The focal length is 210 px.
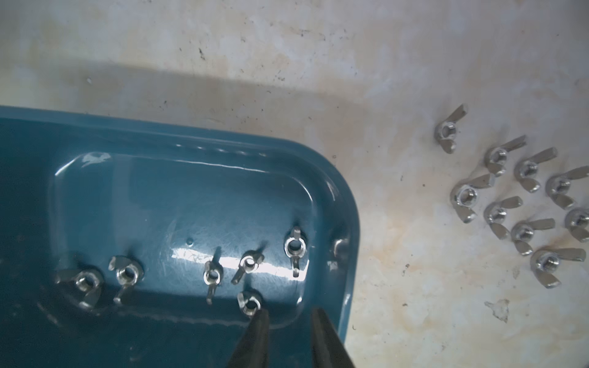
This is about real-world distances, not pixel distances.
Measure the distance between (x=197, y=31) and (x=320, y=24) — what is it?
0.305 feet

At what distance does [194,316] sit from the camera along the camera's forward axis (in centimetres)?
18.2

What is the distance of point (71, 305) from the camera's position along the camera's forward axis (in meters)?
0.169

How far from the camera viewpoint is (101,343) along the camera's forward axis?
157mm

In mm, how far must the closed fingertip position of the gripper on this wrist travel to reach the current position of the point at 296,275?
87

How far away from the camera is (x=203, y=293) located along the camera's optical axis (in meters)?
0.183

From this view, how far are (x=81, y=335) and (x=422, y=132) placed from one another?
308 mm

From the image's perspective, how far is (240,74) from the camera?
0.526 ft

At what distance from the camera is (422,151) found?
0.558ft

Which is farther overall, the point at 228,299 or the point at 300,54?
the point at 228,299

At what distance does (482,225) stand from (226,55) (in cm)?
25.1

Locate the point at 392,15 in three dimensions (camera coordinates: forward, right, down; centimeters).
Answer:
(15.5, 7.7, -12.3)

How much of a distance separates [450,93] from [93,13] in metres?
0.279

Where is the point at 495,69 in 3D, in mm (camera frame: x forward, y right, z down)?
(162, 160, -89)

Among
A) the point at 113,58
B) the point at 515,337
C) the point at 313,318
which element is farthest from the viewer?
the point at 515,337

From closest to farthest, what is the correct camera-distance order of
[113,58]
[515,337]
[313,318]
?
[313,318] → [113,58] → [515,337]

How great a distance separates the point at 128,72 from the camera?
159 millimetres

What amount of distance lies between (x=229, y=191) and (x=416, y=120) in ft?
0.529

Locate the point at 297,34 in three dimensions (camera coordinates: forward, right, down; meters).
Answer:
(0.157, 0.005, -0.111)

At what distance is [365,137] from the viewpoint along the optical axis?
0.551 ft

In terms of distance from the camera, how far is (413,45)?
0.159 meters

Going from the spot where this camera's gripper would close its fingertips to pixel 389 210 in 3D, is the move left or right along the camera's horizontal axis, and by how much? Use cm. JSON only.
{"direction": "right", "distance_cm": 7.9}

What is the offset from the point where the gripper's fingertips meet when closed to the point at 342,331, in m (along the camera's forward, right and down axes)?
(0.034, 0.027, 0.030)

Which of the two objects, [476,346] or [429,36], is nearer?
[429,36]

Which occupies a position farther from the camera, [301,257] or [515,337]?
[515,337]

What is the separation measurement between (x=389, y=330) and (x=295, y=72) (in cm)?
22.9

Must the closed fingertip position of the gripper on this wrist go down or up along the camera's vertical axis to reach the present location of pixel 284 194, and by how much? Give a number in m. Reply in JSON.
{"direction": "up", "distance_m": 0.048}
